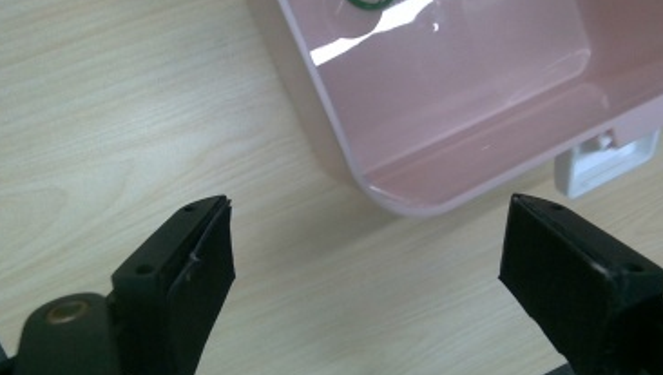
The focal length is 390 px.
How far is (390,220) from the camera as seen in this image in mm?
262

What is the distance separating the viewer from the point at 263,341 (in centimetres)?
25.5

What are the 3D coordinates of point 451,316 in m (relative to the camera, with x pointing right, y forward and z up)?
(0.085, 0.275, -0.091)

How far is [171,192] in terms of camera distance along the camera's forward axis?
0.239m

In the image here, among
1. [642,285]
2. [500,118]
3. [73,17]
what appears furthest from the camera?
[500,118]

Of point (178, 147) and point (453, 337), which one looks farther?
point (453, 337)

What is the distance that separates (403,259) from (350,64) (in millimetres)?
133

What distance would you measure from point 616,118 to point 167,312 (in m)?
0.156

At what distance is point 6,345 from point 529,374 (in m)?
0.350

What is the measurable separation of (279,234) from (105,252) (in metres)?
0.105

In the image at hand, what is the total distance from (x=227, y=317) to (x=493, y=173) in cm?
18.8

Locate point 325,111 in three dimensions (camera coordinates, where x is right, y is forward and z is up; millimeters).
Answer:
(-2, 125, 24)

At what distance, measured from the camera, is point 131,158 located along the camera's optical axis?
0.234 meters

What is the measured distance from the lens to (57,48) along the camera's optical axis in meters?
0.224

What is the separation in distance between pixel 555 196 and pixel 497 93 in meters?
0.086

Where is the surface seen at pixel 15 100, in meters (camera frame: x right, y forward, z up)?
(-0.180, 0.222, 0.050)

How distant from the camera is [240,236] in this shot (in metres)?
0.247

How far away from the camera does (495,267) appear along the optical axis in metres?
0.278

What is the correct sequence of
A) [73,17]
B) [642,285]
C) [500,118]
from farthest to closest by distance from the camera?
1. [500,118]
2. [73,17]
3. [642,285]

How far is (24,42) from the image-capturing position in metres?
0.221

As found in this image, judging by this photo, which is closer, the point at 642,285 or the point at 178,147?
the point at 642,285

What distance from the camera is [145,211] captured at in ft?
0.778

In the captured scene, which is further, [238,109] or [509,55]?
[509,55]
